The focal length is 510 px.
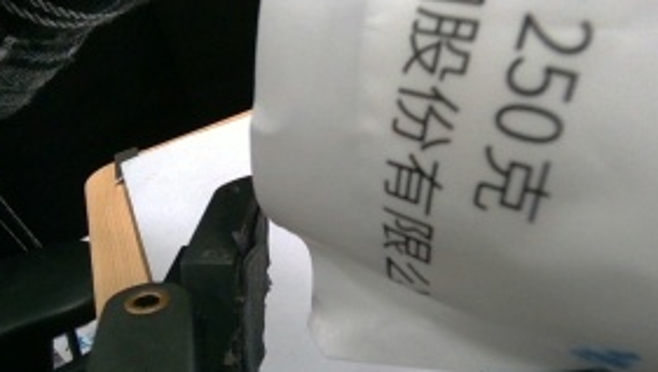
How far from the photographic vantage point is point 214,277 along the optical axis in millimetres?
76

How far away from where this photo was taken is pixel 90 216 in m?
0.38

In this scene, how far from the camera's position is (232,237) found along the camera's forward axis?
0.08 m

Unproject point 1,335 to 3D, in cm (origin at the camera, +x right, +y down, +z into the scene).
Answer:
(-21.3, 9.8, 32.2)

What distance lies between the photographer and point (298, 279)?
0.25 metres

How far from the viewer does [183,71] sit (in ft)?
3.72

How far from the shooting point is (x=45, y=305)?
33.3cm

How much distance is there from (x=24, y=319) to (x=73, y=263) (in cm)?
4.9

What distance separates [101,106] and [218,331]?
43.32 inches

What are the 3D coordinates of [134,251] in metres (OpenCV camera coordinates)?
(-0.127, 0.043, 0.327)

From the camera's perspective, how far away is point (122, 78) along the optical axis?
3.490 ft

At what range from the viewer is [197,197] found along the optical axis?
1.115 feet

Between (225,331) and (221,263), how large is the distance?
10 millimetres
